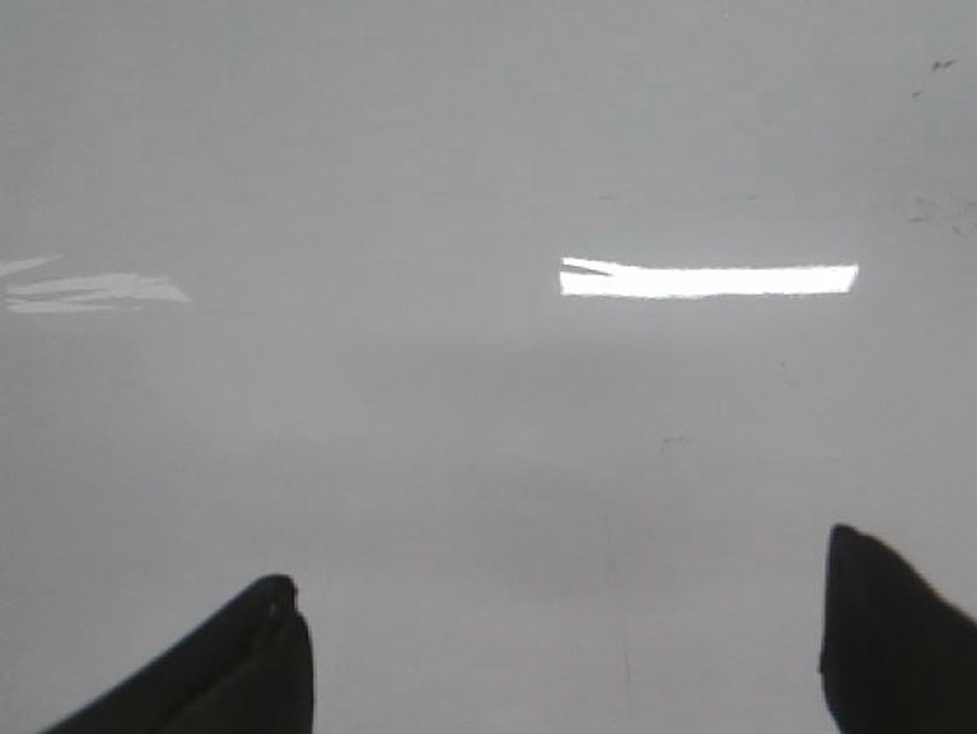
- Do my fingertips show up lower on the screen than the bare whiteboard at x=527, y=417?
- Yes.
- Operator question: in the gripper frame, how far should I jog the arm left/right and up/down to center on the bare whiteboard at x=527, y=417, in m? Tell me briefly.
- Move 0.016 meters left and 0.063 meters down.
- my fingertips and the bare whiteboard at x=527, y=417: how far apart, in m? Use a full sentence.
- Measured from the fingertips, the bare whiteboard at x=527, y=417 is 0.242 meters away.
